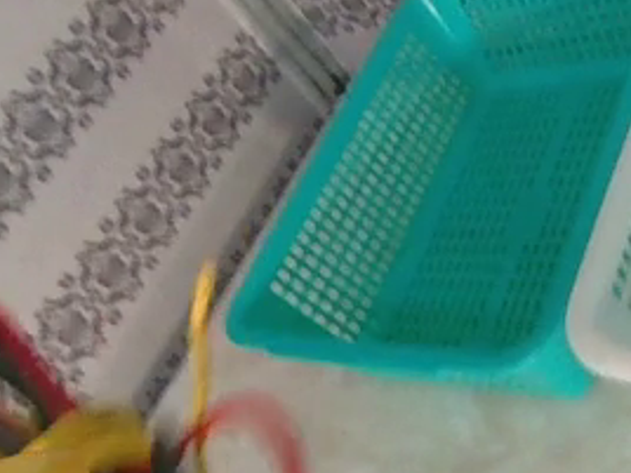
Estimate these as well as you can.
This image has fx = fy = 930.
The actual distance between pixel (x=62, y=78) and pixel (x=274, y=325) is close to 0.331 metres.
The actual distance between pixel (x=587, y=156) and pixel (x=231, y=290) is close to 0.364 metres.
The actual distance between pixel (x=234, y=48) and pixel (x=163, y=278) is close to 0.242 metres.
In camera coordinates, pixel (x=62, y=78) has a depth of 0.832 metres.
